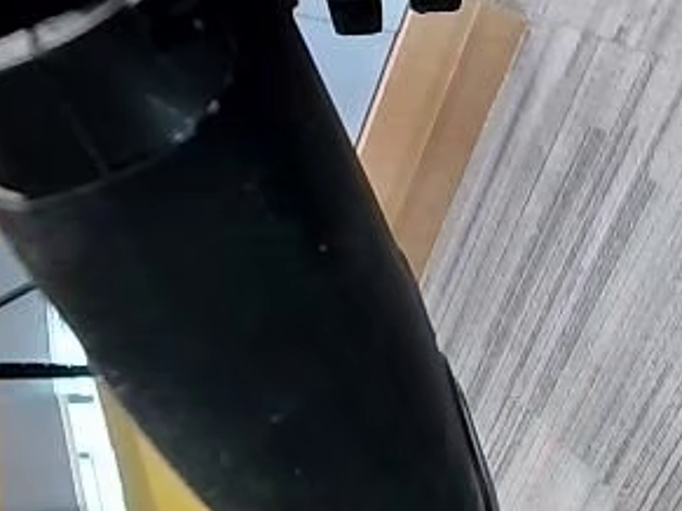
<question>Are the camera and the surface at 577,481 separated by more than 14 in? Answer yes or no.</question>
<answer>Yes.</answer>
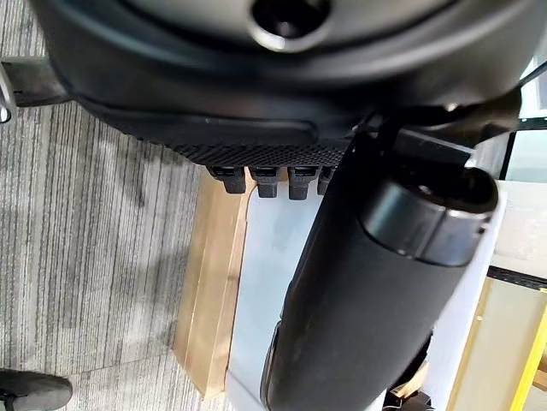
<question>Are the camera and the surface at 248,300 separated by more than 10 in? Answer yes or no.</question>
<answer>Yes.</answer>
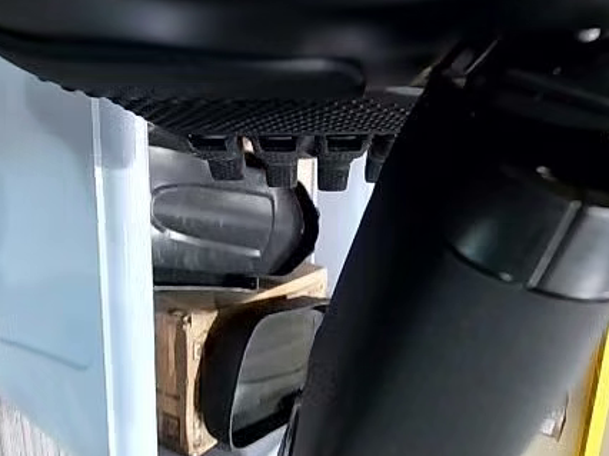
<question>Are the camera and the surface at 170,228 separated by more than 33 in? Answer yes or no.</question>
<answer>No.</answer>
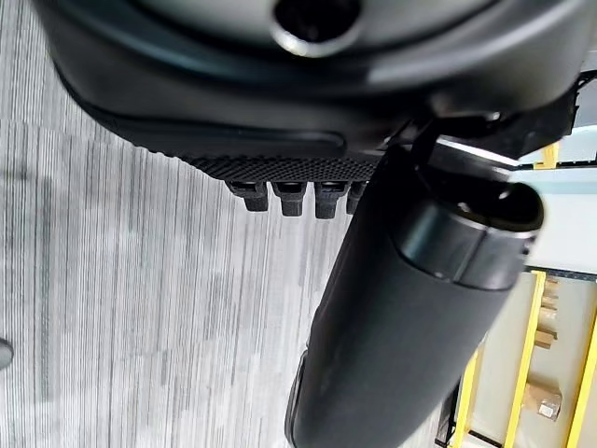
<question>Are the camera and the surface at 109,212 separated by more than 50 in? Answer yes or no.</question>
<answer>No.</answer>
